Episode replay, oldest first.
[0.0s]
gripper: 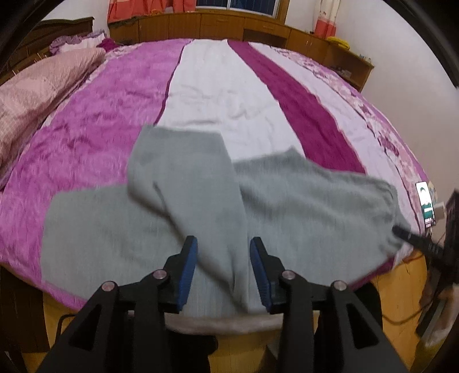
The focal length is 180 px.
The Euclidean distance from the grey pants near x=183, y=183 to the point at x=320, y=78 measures 867 mm.
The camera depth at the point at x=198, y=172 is 227 mm.
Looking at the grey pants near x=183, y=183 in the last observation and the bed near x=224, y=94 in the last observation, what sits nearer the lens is the grey pants.
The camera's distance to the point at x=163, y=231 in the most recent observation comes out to 186 mm.
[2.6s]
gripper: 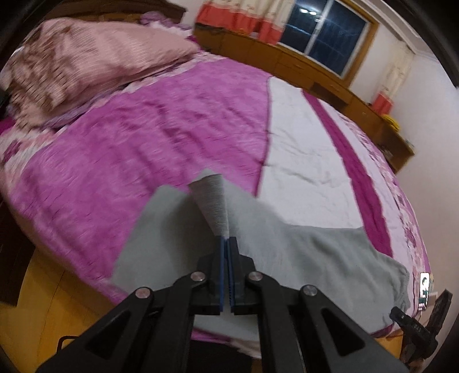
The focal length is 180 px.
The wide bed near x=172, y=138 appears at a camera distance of 299 mm.
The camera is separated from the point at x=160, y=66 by 524 mm.
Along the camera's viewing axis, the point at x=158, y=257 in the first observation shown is 170 mm out.
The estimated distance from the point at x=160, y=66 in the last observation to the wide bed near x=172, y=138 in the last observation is 488 mm.
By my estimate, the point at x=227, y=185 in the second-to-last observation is 222 mm from the camera.
